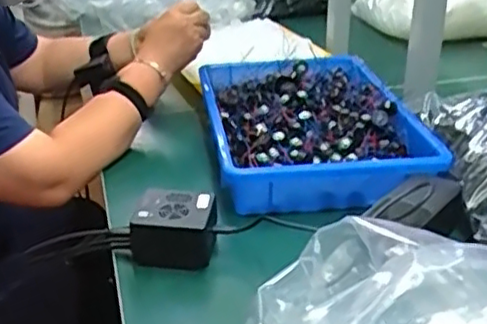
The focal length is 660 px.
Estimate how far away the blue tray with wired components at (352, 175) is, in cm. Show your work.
Edge pixels: (219, 170), (452, 155)
Real size ≈ 31.0 cm
Apparent size = √((452 − 219)² + (170 − 155)²) = 233 px
Distance from the camera = focal length × real size ÷ apparent size = 660 × 31.0 ÷ 233 = 87.8 cm
